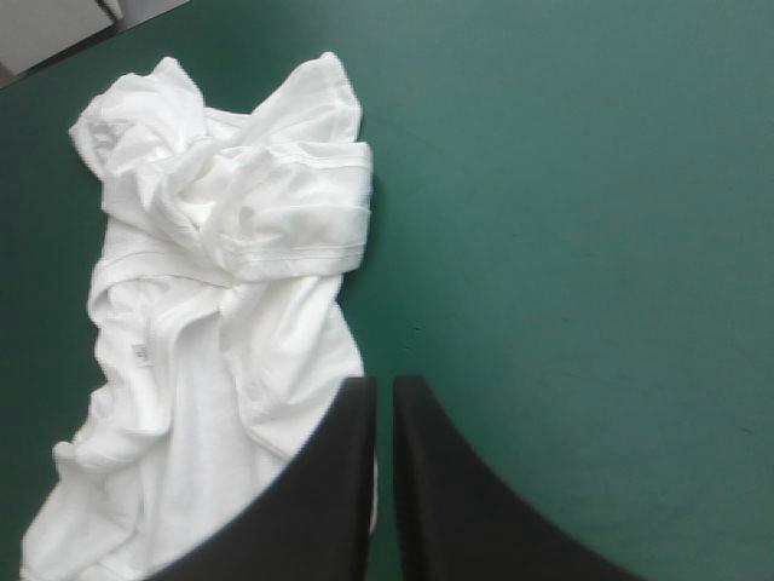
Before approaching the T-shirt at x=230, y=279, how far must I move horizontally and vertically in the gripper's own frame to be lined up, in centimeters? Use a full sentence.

The alignment correction needed for the T-shirt at x=230, y=279 in the end effector's frame is 10.3 cm to the left and 8.5 cm down.

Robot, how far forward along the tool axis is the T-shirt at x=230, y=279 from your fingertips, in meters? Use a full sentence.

The forward distance from the fingertips along the approach axis to the T-shirt at x=230, y=279 is 0.279 m.

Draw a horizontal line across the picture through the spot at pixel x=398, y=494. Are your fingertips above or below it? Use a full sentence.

The fingertips appear above the spot at pixel x=398, y=494 in the picture.

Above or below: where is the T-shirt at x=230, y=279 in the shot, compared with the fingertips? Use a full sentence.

In the shot, the T-shirt at x=230, y=279 is above the fingertips.

